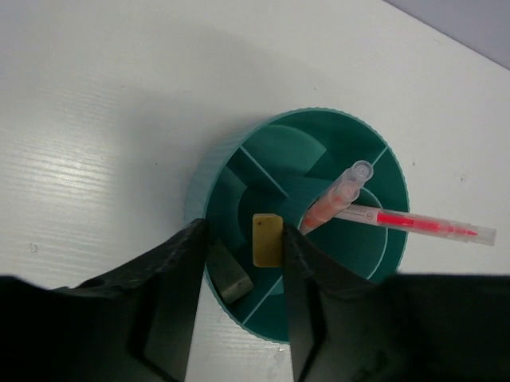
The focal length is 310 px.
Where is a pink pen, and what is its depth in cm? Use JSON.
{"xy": [413, 224], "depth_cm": 16.0}
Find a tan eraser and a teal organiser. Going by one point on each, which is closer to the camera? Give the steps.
Tan eraser: at (268, 239), depth ≈ 14.2 cm
Teal organiser: at (280, 146), depth ≈ 25.8 cm
Depths: 14.2 < 25.8
Closer: tan eraser
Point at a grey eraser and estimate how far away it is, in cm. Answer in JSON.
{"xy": [230, 277], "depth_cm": 19.0}
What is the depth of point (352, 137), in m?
0.217
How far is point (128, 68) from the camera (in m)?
0.231
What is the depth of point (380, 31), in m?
0.310
